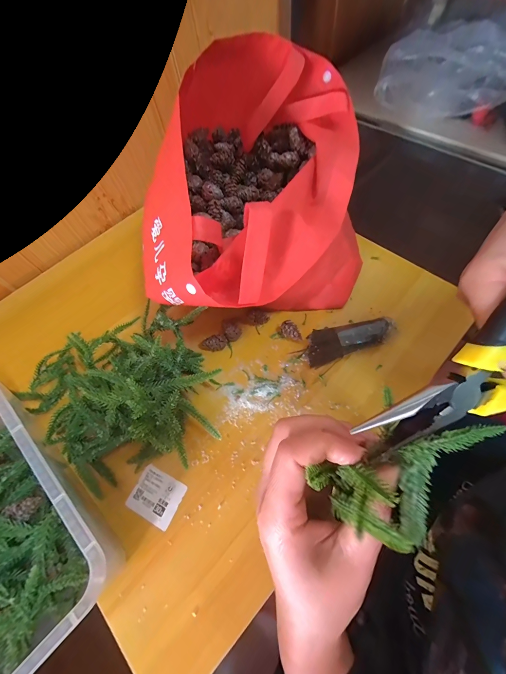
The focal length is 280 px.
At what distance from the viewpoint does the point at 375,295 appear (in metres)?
0.479

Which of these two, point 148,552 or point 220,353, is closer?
point 148,552

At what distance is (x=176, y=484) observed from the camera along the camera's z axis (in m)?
0.332

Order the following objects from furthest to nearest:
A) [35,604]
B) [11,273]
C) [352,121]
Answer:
[11,273]
[352,121]
[35,604]

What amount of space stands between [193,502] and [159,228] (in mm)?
316

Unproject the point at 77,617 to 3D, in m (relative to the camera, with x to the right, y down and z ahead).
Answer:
(-0.110, 0.176, 0.176)

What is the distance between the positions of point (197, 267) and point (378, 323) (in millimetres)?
250

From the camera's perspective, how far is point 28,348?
1.583 feet

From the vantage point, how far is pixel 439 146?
511mm

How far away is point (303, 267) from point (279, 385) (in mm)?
156

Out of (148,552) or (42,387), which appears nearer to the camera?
(148,552)

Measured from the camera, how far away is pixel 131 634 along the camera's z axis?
271mm

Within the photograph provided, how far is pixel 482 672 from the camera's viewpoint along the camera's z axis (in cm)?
13.2

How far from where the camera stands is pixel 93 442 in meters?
0.319

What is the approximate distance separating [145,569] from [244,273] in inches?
12.93

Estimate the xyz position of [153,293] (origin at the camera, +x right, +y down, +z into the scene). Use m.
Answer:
(-0.114, -0.049, 0.320)

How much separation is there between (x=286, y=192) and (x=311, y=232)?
0.166 feet

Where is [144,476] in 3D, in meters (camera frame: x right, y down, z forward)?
(-0.131, 0.169, 0.338)

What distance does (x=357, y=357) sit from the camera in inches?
15.18

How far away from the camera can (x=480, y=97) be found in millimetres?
475

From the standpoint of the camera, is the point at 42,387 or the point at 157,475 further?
the point at 42,387

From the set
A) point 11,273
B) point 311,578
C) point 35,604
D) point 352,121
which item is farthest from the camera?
point 11,273

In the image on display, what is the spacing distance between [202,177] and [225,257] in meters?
0.213
